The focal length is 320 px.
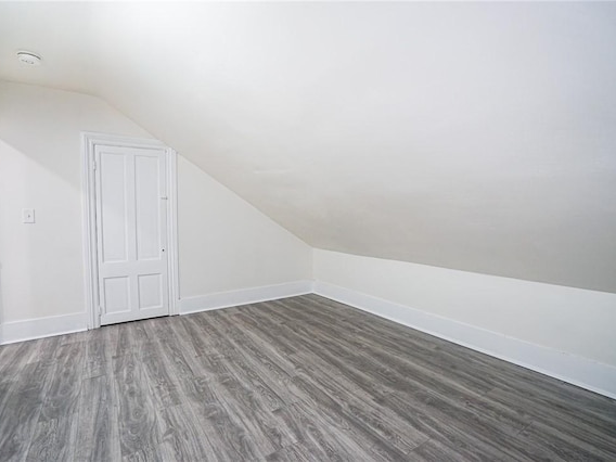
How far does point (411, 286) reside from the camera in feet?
11.8

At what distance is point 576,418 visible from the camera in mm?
1977

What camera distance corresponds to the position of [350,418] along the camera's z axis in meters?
1.99

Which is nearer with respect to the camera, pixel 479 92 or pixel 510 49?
pixel 510 49

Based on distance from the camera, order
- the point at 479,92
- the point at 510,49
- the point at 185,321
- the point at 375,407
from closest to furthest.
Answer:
the point at 510,49
the point at 479,92
the point at 375,407
the point at 185,321

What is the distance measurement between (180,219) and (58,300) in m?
1.46

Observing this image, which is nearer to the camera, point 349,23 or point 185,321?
point 349,23

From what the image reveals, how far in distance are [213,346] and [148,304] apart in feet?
4.10

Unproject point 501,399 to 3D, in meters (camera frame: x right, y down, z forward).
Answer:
(1.33, 1.16, 2.17)

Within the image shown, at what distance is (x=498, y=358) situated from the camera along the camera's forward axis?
2805 millimetres

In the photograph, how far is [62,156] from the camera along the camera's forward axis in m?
3.30

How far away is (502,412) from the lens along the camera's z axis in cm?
203

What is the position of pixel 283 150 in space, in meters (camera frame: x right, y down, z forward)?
(-0.20, -0.66, 2.62)

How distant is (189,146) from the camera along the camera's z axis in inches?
139

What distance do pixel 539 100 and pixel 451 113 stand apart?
0.36m

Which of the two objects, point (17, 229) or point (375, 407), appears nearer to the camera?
point (375, 407)

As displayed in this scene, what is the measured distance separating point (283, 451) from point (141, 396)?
3.81 ft

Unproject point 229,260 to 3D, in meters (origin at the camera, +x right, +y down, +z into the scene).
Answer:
(-1.06, 0.40, 4.33)

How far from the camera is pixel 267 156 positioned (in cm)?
286

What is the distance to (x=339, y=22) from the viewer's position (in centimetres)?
137

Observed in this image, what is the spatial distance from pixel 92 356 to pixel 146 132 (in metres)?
2.39

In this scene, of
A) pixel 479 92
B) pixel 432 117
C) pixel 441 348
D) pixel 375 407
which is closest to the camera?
pixel 479 92

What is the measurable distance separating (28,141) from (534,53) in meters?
4.09
